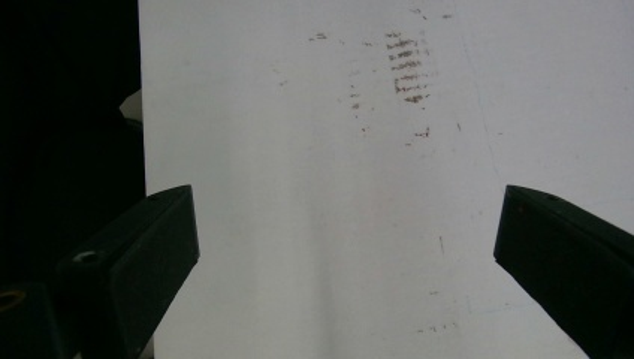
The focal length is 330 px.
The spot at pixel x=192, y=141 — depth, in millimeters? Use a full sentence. The range from the camera to the spot at pixel x=192, y=141 is 276 millimeters.
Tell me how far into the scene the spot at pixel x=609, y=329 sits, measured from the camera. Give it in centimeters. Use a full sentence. Measured from the camera, the spot at pixel x=609, y=329 is 6.4 centimeters away.
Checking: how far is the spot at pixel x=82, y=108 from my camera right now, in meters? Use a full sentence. Seen from the camera, the spot at pixel x=82, y=108 lies at a depth of 0.415 meters.
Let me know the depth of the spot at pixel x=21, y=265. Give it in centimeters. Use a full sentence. The range from the camera to the spot at pixel x=21, y=265 is 33.1 centimeters.
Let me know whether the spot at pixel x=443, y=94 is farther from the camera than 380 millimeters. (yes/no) No.
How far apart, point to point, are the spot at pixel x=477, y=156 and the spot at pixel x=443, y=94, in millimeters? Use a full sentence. The distance separating the spot at pixel x=477, y=156 and the spot at pixel x=443, y=94 is roughly 64 millimeters.
